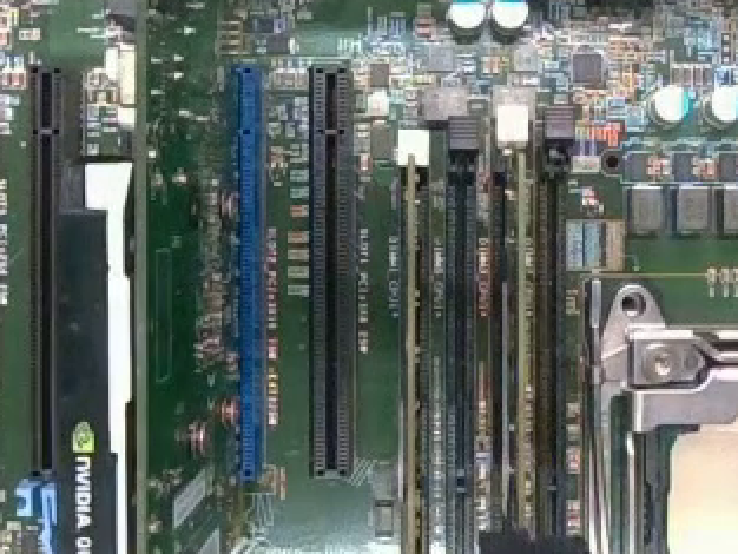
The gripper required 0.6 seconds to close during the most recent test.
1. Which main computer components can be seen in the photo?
Motherboard, expansion slots, memory modules, graphics card, processor socket bracket
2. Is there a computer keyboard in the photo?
No, there is no computer keyboard in the photo.
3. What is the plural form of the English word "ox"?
The plural form of "ox" is "oxen".
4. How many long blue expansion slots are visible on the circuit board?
There is one long blue expansion slot.
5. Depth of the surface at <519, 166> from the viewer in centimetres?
19.6 cm.
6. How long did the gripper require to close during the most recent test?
The gripper required 0.6 seconds to close.
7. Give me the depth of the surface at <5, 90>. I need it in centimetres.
21.7 cm.
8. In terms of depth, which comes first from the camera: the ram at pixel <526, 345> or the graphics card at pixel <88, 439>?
The graphics card.
